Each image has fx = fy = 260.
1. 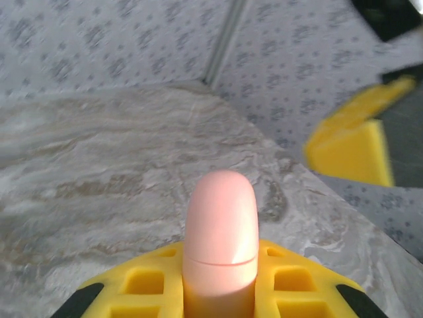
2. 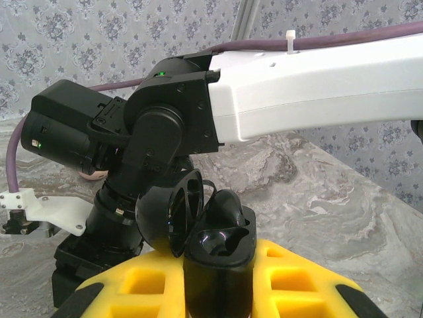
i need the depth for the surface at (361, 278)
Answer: 407 mm
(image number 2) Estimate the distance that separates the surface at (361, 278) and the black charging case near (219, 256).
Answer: 447 mm
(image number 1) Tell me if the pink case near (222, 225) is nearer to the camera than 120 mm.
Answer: Yes
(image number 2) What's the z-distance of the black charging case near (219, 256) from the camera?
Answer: 67 mm
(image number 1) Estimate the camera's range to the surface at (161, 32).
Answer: 567 mm
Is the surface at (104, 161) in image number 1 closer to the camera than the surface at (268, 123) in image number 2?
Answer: No
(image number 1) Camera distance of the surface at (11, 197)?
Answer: 311 mm
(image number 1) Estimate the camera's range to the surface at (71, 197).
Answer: 341 mm
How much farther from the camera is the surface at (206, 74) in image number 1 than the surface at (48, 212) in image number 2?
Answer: 560 mm
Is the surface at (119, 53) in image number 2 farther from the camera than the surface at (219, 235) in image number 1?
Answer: Yes
